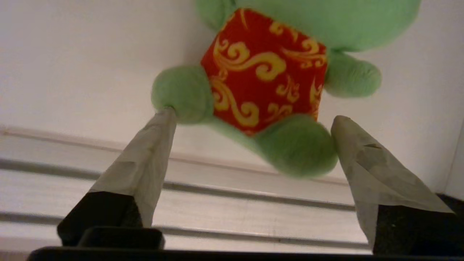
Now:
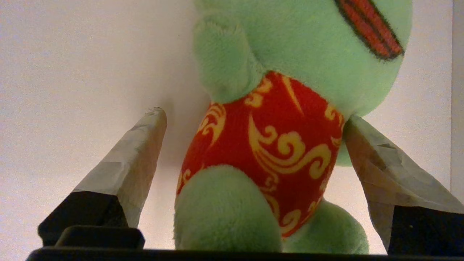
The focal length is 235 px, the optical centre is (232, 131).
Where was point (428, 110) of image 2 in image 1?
[453, 67]
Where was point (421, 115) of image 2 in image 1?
[446, 71]
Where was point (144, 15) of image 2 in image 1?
out of view
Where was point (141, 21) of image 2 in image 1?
out of view
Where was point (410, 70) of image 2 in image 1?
[446, 29]
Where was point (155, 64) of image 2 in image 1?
out of view
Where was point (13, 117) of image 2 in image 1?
[137, 24]
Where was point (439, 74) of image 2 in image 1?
out of view
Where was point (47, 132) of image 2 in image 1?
[158, 38]
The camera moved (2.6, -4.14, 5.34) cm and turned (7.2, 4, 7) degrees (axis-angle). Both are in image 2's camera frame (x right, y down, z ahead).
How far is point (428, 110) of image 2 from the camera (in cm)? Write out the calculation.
Match in image 1: (453, 67)
Lens distortion: small
With the camera's turn undone = (453, 67) rotated by (-7.2, -4, -7) degrees = (411, 78)
Disparity in y = 78 - 110 = -32 px
Pixels from centre = 78 - 131 = -53 px
Depth = (focal length * move down - pixels from centre * move ahead) / disparity = (235 * (-4.14) - (-53) * 5.34) / (-32) = (-972.9 - (-283.02)) / (-32) = -689.88 / (-32) = 21.6 cm
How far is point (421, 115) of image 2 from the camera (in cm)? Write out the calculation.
Match in image 1: (446, 71)
Lens distortion: small
With the camera's turn undone = (446, 71) rotated by (-7.2, -4, -7) degrees = (406, 82)
Disparity in y = 82 - 115 = -33 px
Pixels from centre = 82 - 131 = -49 px
Depth = (focal length * move down - pixels from centre * move ahead) / disparity = (235 * (-4.14) - (-49) * 5.34) / (-33) = (-972.9 - (-261.66)) / (-33) = -711.24 / (-33) = 21.6 cm
